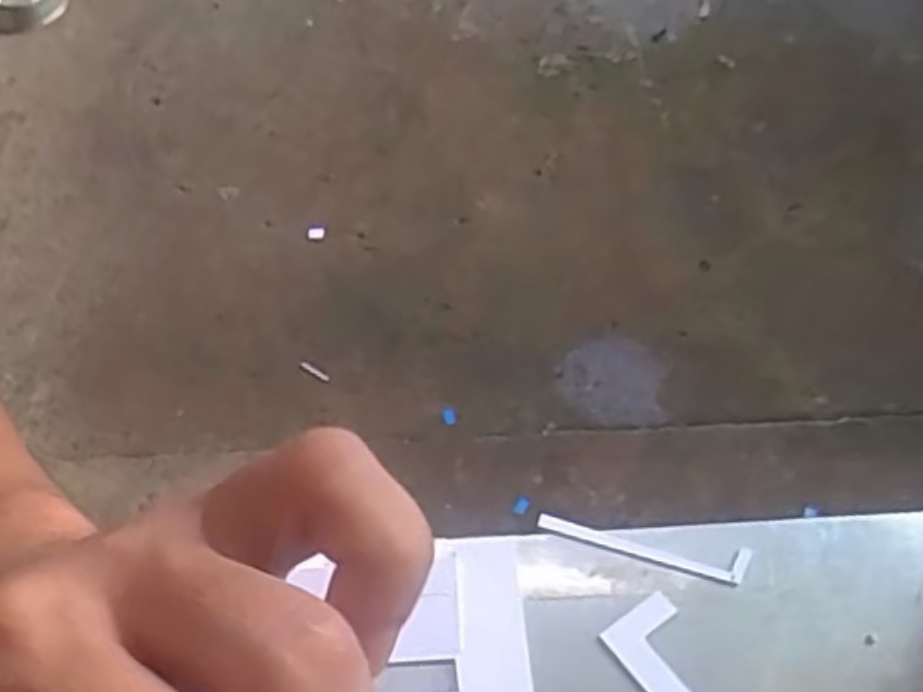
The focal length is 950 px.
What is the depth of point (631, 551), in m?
0.580
